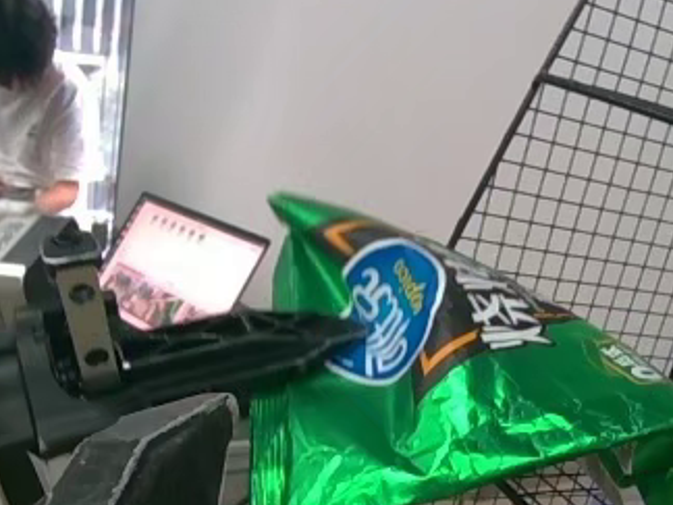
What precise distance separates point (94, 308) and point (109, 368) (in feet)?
0.051

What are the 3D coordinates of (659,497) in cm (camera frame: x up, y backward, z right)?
(-6.9, -21.7, 9.1)

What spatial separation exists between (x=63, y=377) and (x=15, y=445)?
0.76 inches

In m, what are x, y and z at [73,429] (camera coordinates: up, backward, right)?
(-0.043, -0.202, -0.062)

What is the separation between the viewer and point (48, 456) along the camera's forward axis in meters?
0.202

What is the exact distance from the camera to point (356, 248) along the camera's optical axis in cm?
25.7

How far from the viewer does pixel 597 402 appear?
0.202 meters

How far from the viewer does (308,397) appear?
0.223 m

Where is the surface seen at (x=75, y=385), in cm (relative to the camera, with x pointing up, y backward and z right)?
(-3.3, -20.8, -6.3)

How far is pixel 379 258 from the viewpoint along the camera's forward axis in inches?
9.87

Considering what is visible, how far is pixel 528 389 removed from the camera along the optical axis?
20.3 centimetres

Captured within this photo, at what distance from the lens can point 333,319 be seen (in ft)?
0.790

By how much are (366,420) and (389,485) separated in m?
0.022

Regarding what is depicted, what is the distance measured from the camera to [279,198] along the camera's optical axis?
286 mm

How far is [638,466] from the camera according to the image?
0.216 meters
